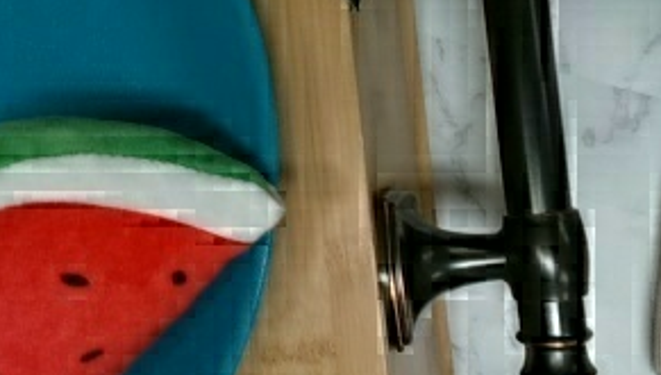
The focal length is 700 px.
The point at x=455, y=244 is how far from the camera, in centimetres? Return JSON. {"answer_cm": 22.8}
Of the point at x=316, y=285 and the point at x=591, y=87, which is a longer way from the camera? Return JSON. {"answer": "point at x=591, y=87"}
What's the distance from my viewpoint to the point at x=603, y=205, in centimetres? Return JSON. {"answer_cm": 29.8}
What's the camera's distance to the point at x=121, y=78, in centimetres? Return JSON. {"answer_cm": 20.5}
What's the distance between the point at x=603, y=205 and the point at x=375, y=251, in centimetres? Return JSON. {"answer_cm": 14.7}
What's the straight distance from the point at x=360, y=10 over to the point at x=316, y=285, in centimetres? Return JSON. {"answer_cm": 8.5}
I want to know how far the point at x=360, y=10 is from the camera. [centimetres] Return JSON. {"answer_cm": 21.5}
